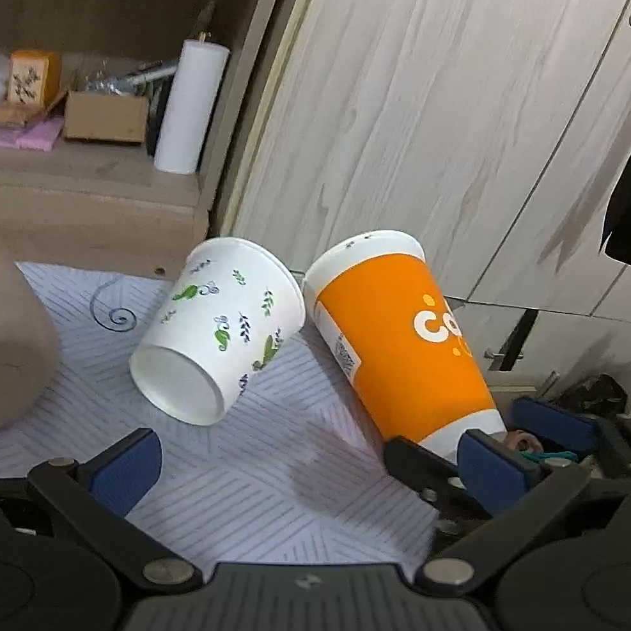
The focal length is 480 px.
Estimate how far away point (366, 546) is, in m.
0.210
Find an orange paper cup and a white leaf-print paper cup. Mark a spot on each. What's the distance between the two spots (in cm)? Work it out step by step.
Orange paper cup: pixel (371, 295), depth ~ 25.9 cm
White leaf-print paper cup: pixel (233, 306), depth ~ 22.1 cm
Difference in the image plane ~ 7.0 cm
Depth difference = 25.9 - 22.1 = 3.8 cm
Straight-line distance = sqrt(difference in the image plane**2 + depth difference**2) = sqrt(7.0**2 + 3.8**2) = 8.0 cm
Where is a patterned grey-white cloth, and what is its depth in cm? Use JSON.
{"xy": [286, 479], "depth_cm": 22.4}
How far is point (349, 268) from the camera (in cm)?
27.0
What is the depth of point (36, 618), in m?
0.045
